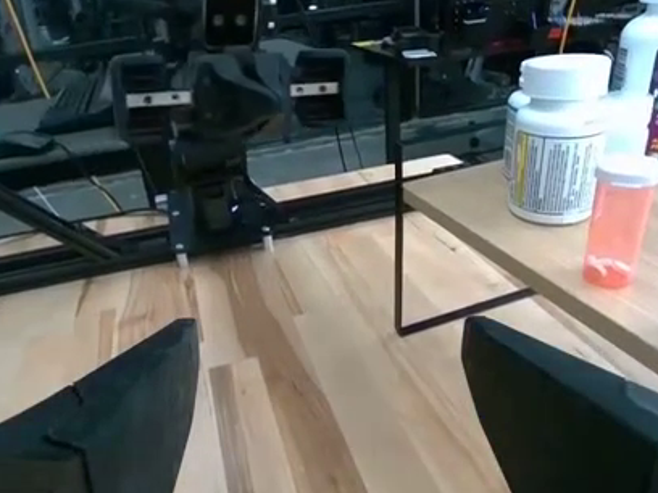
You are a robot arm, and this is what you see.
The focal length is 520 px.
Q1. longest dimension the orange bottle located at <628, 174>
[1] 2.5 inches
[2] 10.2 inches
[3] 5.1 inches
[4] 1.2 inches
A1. 1

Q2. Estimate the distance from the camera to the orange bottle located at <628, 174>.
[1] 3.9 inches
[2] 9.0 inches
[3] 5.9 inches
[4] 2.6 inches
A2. 2

